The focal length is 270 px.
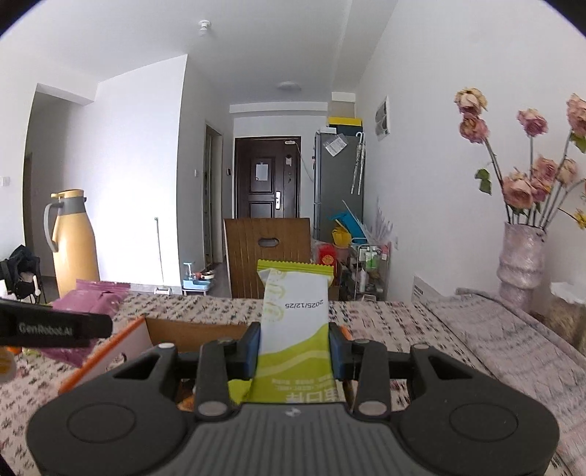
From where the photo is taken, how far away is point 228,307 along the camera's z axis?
64.0cm

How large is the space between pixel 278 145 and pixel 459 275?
165.34 inches

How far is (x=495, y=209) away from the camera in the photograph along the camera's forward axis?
75.2 cm

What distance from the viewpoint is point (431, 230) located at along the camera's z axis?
130.6cm

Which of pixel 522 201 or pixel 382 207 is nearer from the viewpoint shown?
pixel 522 201

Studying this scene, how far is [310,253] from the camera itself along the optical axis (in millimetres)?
1260

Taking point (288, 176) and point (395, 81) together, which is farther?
point (288, 176)

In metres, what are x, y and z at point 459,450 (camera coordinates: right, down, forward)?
(0.033, 0.037, 0.037)

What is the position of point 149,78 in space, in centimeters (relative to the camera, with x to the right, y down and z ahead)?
(-165.4, -212.9, 224.1)

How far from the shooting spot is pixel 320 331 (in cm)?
13.0

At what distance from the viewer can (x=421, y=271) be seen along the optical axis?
1.43m

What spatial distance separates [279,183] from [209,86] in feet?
6.99

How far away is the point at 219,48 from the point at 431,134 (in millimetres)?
2432

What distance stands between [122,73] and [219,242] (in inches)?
112.22

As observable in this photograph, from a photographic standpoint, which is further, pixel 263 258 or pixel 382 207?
pixel 382 207

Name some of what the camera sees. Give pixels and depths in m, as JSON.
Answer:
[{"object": "box", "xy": [125, 339], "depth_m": 0.337}]

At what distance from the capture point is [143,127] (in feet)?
7.84

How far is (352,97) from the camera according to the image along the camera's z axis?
3251 mm
